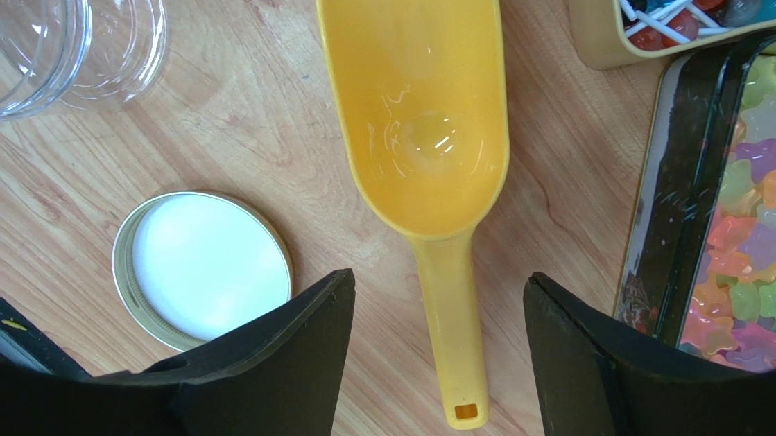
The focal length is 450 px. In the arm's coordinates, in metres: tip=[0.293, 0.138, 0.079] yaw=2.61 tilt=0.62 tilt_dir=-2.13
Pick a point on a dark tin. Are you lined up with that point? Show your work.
Dark tin: pixel (677, 190)
Spot straight below the gripper: (436, 257)
Offset right in the image ≈ 0.095 m
Offset up in the image ≈ 0.024 m
Image right, in the arm's axes = (cos(yaw), sin(yaw)) = (cos(2.61), sin(2.61)) = (-0.862, 0.507)
Image up, in the arm's axes = (-sin(yaw), cos(yaw)) = (-0.507, -0.862)
Move = offset right * image right + offset up * image up = 0.095 * (-0.862, 0.507) + 0.024 * (-0.507, -0.862) = (-0.094, 0.027) m
Target = tip + move = (0.293, 0.138) + (-0.094, 0.027) = (0.199, 0.165) m
Length of the move = sqrt((-0.094)^2 + 0.027^2) = 0.098 m
Lined up (within 0.02 m)? 0.098 >= 0.02, so no
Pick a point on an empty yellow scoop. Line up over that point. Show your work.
Empty yellow scoop: pixel (417, 107)
Spot straight below the gripper: (436, 257)
Offset right in the image ≈ -0.006 m
Offset up in the image ≈ 0.057 m
Image right, in the arm's axes = (cos(yaw), sin(yaw)) = (cos(2.61), sin(2.61)) = (-0.862, 0.507)
Image up, in the arm's axes = (-sin(yaw), cos(yaw)) = (-0.507, -0.862)
Move = offset right * image right + offset up * image up = -0.006 * (-0.862, 0.507) + 0.057 * (-0.507, -0.862) = (-0.024, -0.052) m
Target = tip + move = (0.293, 0.138) + (-0.024, -0.052) = (0.269, 0.086) m
Length of the move = sqrt((-0.024)^2 + (-0.052)^2) = 0.057 m
Lined up before the move (within 0.02 m)? 0.057 >= 0.02, so no
